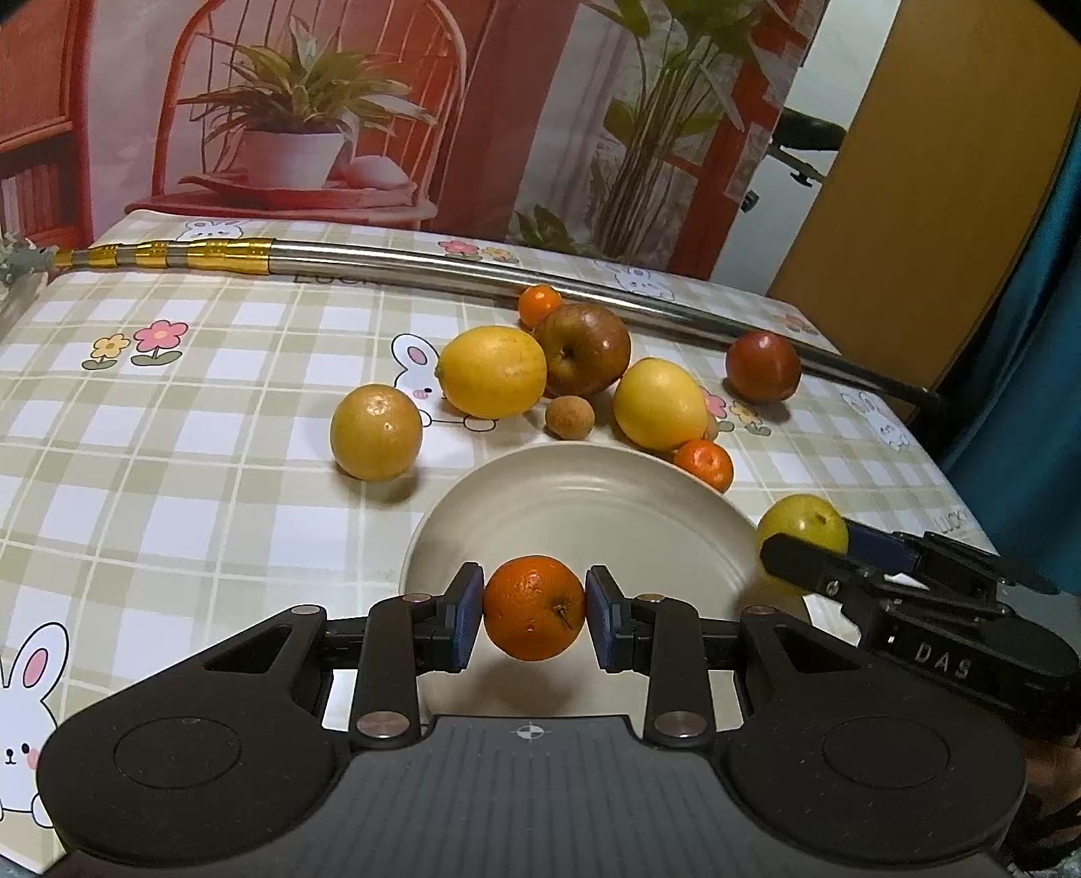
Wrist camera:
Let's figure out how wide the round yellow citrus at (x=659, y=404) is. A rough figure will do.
2 inches.

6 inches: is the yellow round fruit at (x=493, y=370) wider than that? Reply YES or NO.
NO.

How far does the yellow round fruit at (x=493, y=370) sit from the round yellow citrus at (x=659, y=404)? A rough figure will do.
4 inches.

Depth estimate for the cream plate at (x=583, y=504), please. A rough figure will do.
10 inches.

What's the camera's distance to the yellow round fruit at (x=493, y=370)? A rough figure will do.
11 inches.

